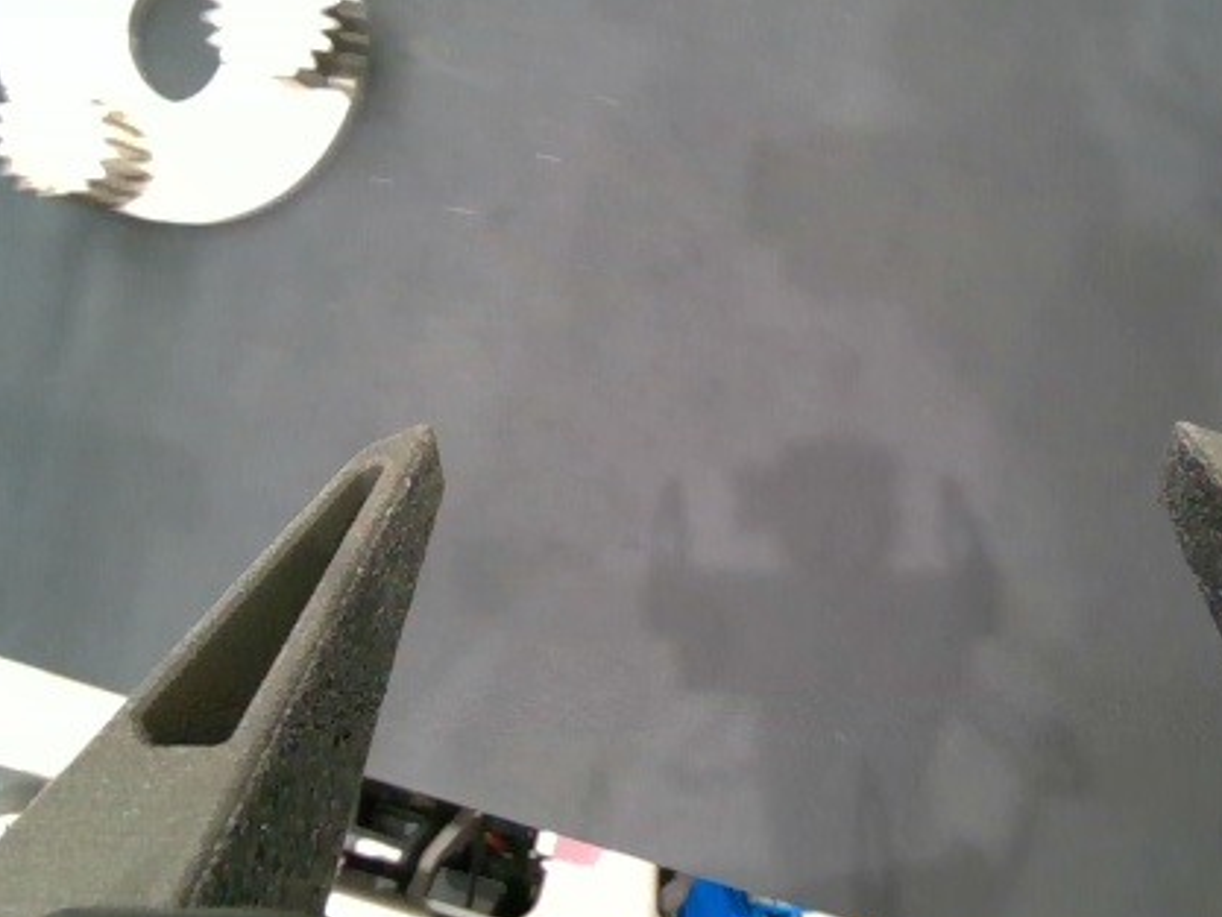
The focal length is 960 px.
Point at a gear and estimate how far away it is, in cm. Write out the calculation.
Position in the image: (65, 145)
Endpoints: (66, 196), (70, 105)
Apparent size = sqrt((70 - 66)^2 + (196 - 105)^2) = 91 px
Real size ≈ 3.5 cm
Distance from the camera = focal length * real size / apparent size = 960 * 3.5 / 91 = 36.9 cm
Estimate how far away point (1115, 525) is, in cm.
35.0
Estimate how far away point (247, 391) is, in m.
0.378
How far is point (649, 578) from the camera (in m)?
0.369
